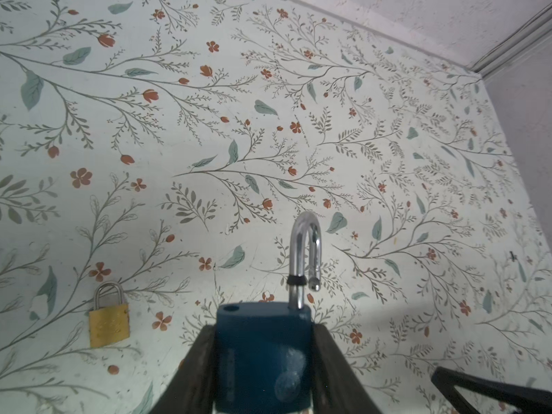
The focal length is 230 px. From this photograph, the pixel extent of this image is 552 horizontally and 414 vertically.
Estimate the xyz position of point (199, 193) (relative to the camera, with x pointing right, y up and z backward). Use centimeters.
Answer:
(-7.8, 1.3, -23.0)

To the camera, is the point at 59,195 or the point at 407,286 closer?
the point at 59,195

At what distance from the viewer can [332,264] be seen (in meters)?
0.265

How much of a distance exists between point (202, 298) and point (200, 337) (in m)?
0.132

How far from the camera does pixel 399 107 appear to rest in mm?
403

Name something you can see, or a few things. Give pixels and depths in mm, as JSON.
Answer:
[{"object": "blue padlock", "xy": [264, 354], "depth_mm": 84}, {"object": "shackle", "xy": [304, 243], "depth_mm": 97}]

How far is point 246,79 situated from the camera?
0.971 ft

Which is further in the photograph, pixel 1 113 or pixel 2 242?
pixel 1 113

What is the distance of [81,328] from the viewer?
16.7cm

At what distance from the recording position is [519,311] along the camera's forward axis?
1.186 ft

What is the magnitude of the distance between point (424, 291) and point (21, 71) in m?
0.487

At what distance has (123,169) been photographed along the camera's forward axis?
0.209 metres

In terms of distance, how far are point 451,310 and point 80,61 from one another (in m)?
0.507

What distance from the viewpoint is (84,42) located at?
23.0 cm

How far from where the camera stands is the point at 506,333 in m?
0.338

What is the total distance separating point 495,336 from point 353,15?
21.00 inches

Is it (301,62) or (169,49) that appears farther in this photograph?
(301,62)

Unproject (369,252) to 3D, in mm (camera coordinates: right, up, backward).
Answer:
(113, -51, -290)
